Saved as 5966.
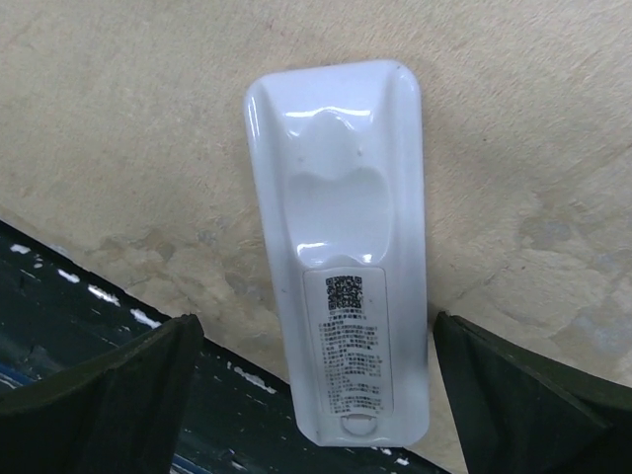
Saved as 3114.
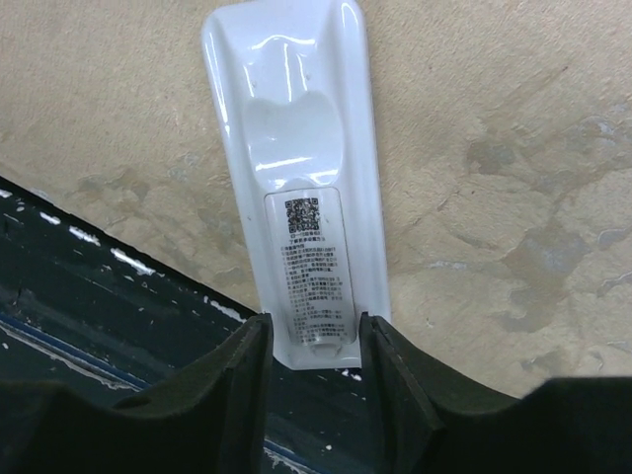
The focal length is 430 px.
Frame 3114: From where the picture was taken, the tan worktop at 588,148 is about 6 inches away.
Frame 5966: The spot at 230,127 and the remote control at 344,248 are 2 inches apart.
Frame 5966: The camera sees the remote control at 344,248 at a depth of 5 inches.
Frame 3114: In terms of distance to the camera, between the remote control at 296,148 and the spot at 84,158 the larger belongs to the spot at 84,158.
